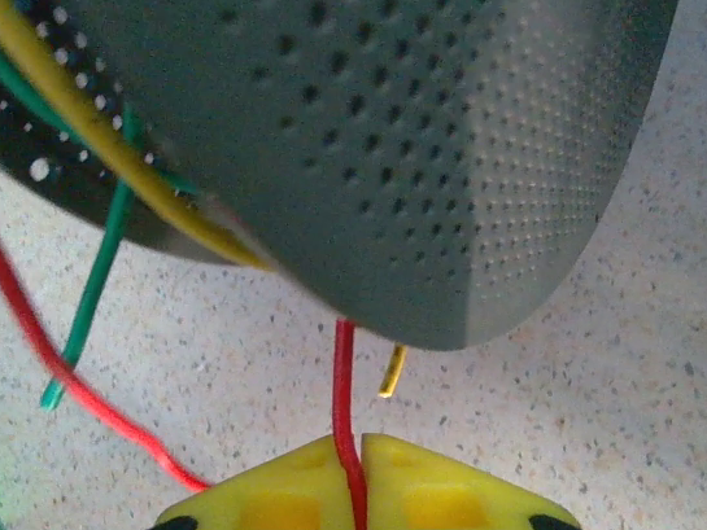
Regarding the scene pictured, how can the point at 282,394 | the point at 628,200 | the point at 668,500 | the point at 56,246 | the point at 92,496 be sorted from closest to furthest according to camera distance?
the point at 668,500, the point at 628,200, the point at 282,394, the point at 92,496, the point at 56,246

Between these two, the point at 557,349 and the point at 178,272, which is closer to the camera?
the point at 557,349

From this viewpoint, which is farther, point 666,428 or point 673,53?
point 673,53

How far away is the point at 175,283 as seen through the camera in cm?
29.0

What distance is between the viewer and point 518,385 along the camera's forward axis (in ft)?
0.694

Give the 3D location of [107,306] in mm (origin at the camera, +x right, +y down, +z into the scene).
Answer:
(-148, 25, 303)

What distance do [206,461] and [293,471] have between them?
0.648 ft

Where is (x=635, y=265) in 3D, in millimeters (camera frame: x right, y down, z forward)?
(117, 0, 209)

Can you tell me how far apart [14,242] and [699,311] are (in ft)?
1.322

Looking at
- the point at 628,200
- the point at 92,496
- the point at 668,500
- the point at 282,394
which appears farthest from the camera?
the point at 92,496

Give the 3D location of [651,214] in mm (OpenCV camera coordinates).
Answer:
(126, -21, 213)

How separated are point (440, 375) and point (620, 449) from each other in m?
0.075

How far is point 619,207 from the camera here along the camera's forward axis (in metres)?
0.218

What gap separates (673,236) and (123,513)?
0.292m

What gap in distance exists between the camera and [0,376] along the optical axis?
31.8cm

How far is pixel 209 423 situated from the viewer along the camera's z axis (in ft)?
0.841

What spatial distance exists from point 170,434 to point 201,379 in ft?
0.108

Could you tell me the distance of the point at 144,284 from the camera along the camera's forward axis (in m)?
0.298

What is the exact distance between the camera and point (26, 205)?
0.357m

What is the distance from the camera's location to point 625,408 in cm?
19.5

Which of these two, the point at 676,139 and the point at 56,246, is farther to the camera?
the point at 56,246

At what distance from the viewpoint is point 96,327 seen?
0.301m

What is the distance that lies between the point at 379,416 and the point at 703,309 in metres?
0.139
